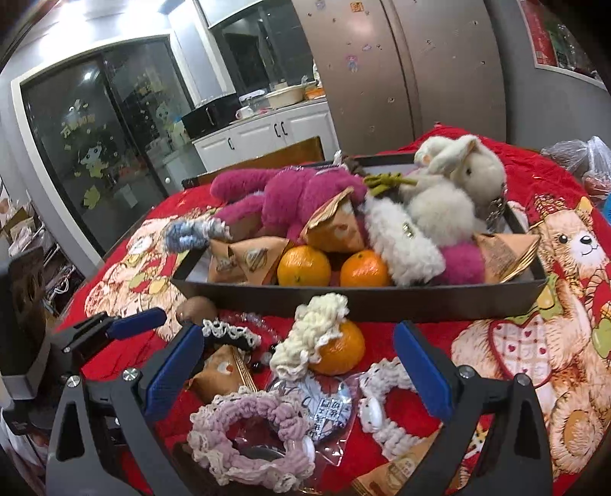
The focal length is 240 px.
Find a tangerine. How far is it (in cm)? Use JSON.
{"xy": [304, 266], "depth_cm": 16.2}
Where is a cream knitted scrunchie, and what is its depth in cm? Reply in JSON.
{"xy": [319, 319], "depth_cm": 11.3}
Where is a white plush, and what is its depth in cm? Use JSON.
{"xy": [412, 259], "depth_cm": 11.8}
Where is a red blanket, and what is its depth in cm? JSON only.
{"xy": [126, 290], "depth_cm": 29.3}
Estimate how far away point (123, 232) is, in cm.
141.9
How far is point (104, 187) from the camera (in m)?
1.219
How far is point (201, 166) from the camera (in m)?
2.097
